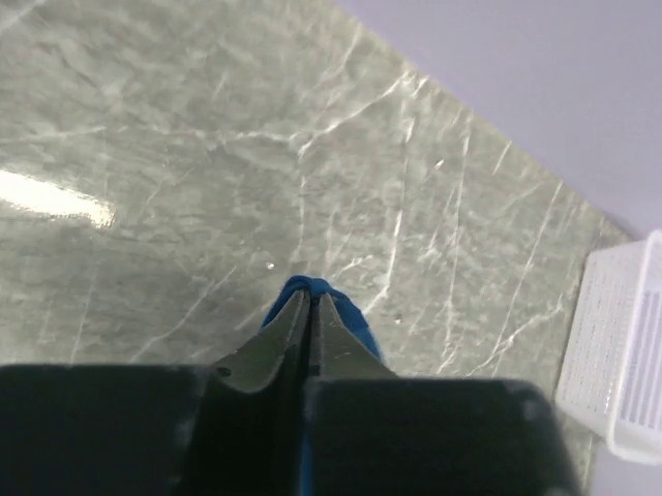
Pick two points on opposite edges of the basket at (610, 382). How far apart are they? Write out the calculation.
Actual size: about 30.8 cm
Opposite edges: (608, 249), (608, 446)
Size in the image = 446 - 249 = 197 px
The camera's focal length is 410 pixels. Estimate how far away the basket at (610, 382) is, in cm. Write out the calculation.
Distance from the camera = focal length * actual size / size in the image = 410 * 30.8 / 197 = 64.1 cm
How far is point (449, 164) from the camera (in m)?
0.510
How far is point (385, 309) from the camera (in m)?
0.464
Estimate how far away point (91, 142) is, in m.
0.301
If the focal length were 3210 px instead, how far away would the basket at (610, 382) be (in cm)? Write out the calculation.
Distance from the camera = focal length * actual size / size in the image = 3210 * 30.8 / 197 = 501.9 cm
